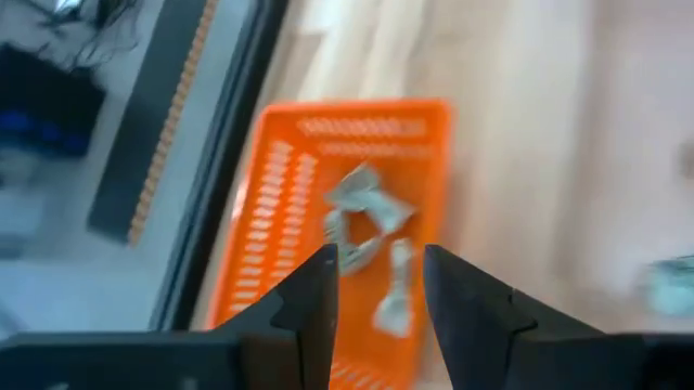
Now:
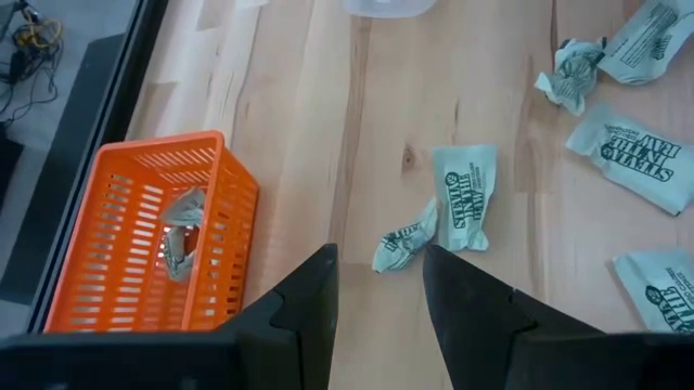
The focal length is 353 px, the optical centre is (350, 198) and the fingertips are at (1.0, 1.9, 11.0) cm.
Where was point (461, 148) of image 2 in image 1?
out of view
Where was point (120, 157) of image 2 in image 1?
[286, 122]
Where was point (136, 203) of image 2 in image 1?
[292, 176]
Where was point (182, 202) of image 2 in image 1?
[351, 179]
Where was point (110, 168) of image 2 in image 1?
[272, 134]
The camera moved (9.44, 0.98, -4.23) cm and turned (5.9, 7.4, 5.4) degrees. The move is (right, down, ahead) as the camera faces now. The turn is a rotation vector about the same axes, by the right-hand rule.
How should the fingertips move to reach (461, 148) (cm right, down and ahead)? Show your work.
In image 1: out of view, so can't triangulate
Depth ≈ 20.4 cm
Right of the camera = (x - centre x) · depth / focal length = (461 - 350) · 20.4 / 353 = 6.4 cm
Down from the camera = (y - centre y) · depth / focal length = (148 - 198) · 20.4 / 353 = -2.9 cm
Offset = (right, down, depth) - fingertips = (6.4, -2.9, 20.4) - (1.0, 1.9, 11.0) = (5.4, -4.8, 9.4) cm
Would closing now pinch that exact spot? no
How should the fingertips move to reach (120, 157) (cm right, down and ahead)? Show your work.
In image 1: (286, 122)
Lens distortion: small
Without the rotation = (286, 122) rotated by (-5.9, -7.4, -5.4) degrees = (234, 166)
Shift in x = 234 - 120 = 114 px
Pixels from centre = 234 - 350 = -116 px
Depth = (focal length · move right - pixels from centre · move ahead) / shift = (353 · 9.44 - (-116) · (-4.23)) / 114 = (3332.32 - 490.68) / 114 = 2841.64 / 114 = 24.9 cm
Right of the camera ≈ -16.4 cm
Down from the camera ≈ -2.9 cm
Offset = (right, down, depth) - fingertips = (-16.4, -2.9, 24.9) - (1.0, 1.9, 11.0) = (-17.4, -4.8, 13.9) cm
Would closing now pinch that exact spot? no
